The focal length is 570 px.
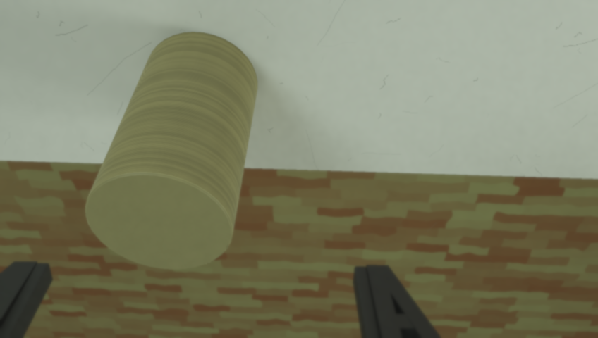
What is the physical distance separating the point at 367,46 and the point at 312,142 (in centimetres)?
6.1

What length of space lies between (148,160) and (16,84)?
0.127 m

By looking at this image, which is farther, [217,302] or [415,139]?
[217,302]

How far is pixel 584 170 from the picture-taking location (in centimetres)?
29.5

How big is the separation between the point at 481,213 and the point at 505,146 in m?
1.067

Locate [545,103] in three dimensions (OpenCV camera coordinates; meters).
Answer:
(0.115, -0.031, 0.268)

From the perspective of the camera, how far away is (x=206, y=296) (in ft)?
5.203

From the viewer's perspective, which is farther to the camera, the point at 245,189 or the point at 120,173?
the point at 245,189

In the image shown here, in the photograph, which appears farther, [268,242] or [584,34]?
[268,242]

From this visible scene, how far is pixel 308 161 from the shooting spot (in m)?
0.301

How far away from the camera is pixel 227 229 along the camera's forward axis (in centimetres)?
20.3

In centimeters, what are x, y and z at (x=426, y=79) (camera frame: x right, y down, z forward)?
(5.8, -4.1, 26.2)

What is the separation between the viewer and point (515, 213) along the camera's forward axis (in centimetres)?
129.6

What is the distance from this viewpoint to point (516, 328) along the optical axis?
5.316ft

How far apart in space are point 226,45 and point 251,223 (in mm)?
1132

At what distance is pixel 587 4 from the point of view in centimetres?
23.3

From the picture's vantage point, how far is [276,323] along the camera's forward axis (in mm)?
1663

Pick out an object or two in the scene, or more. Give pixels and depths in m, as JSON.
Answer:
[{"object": "cylinder", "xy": [178, 155], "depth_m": 0.193}]
